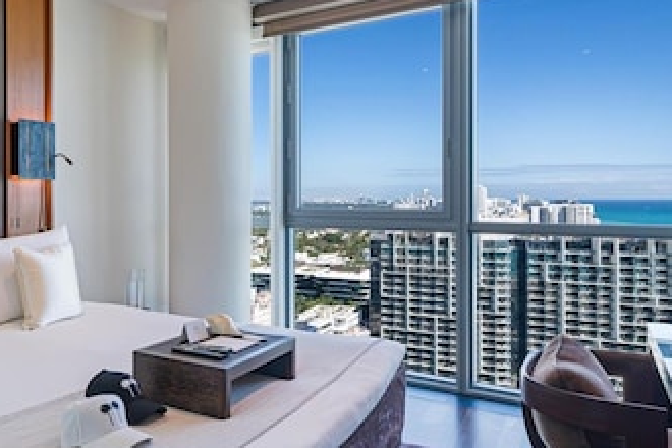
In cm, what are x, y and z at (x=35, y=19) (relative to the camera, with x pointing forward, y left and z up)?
(333, 192, 132)

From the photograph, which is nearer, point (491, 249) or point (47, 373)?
point (47, 373)

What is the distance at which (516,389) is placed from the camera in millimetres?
4043

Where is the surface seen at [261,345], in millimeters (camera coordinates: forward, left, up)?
(2141, 287, -446)

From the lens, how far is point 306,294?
4568 mm

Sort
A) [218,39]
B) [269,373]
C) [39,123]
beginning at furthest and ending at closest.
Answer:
1. [218,39]
2. [39,123]
3. [269,373]

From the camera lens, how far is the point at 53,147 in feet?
11.3

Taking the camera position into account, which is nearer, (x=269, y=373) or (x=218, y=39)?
(x=269, y=373)

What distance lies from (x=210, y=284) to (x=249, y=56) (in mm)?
1676

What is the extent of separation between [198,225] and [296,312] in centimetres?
113

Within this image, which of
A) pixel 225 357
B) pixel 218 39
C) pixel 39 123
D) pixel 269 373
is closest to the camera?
pixel 225 357

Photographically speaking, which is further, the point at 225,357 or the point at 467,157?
the point at 467,157

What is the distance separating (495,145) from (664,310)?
1.29m

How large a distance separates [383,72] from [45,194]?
250cm

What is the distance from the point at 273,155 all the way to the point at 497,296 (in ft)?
6.07

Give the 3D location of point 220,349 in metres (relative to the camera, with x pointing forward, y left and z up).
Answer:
(1.98, 0.41, -0.43)

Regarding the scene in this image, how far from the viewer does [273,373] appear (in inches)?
89.1

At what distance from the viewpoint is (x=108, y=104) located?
13.1ft

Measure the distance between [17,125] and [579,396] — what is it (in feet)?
10.3

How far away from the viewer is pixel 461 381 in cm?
409

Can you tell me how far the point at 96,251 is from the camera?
391cm

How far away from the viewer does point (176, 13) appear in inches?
153

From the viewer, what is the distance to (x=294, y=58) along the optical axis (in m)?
4.43
